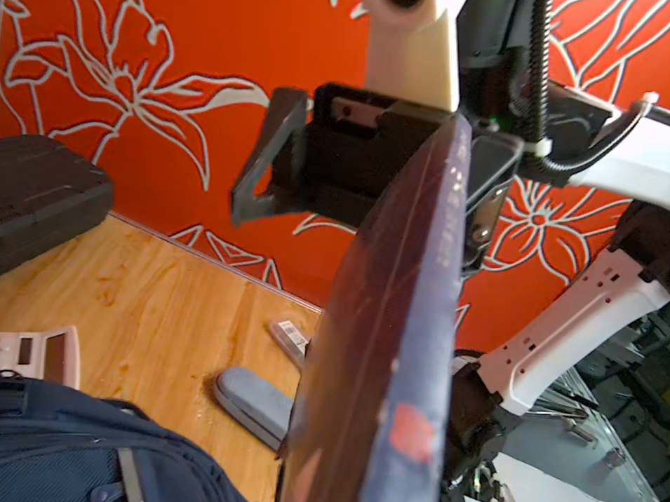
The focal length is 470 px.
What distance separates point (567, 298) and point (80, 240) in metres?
0.607

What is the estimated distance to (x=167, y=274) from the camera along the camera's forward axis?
656 millimetres

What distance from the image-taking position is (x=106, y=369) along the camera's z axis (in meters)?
0.479

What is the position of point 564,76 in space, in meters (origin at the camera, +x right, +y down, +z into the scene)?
(0.317, -0.225, 0.718)

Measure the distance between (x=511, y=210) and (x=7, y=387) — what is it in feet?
2.438

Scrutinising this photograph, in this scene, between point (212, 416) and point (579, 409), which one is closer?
point (212, 416)

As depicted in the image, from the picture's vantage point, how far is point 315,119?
28.2 centimetres

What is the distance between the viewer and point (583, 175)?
1.216ft

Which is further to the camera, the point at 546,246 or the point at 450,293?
the point at 546,246

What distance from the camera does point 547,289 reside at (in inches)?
35.12

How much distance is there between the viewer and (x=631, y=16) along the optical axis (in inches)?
27.10

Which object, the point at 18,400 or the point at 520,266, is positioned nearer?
the point at 18,400

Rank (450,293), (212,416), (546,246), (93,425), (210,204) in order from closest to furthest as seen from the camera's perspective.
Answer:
(450,293)
(93,425)
(212,416)
(210,204)
(546,246)

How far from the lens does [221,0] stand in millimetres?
661

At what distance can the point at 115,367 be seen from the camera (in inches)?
19.15

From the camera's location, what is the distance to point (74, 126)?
28.48 inches

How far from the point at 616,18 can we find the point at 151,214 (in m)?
0.727

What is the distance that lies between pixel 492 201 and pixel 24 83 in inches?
29.00

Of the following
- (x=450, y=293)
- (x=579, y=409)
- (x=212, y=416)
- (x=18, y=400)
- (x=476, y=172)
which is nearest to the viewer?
(x=450, y=293)

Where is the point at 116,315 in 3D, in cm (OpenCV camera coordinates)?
(-26.5, 7.3, 54.6)

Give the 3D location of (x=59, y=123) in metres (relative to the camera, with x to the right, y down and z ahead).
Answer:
(-0.430, -0.184, 0.720)

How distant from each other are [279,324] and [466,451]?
290 mm

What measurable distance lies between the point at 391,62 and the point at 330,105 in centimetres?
4.0
